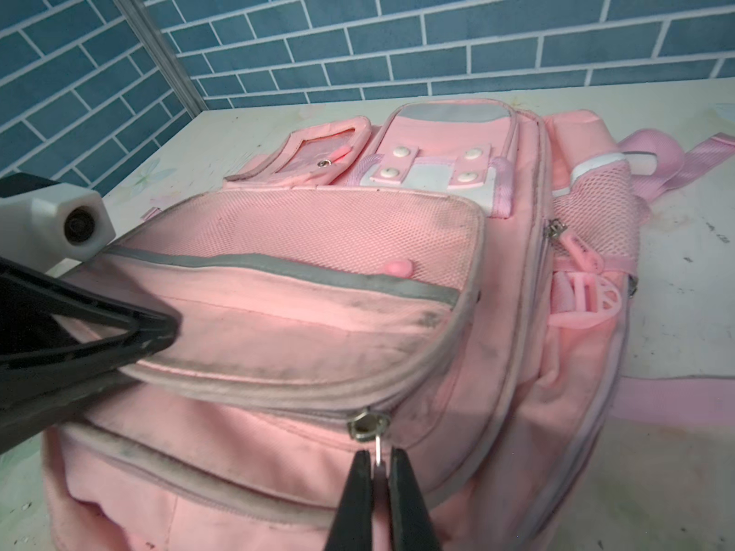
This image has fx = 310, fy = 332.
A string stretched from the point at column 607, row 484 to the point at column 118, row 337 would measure 24.1 cm.
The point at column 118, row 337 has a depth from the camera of 11.2 cm.
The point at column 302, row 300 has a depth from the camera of 12.7 cm.
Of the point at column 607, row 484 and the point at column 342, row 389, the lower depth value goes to the point at column 342, row 389.
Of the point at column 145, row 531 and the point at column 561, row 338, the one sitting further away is the point at column 561, row 338.
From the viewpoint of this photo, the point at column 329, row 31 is 50.2 cm away.
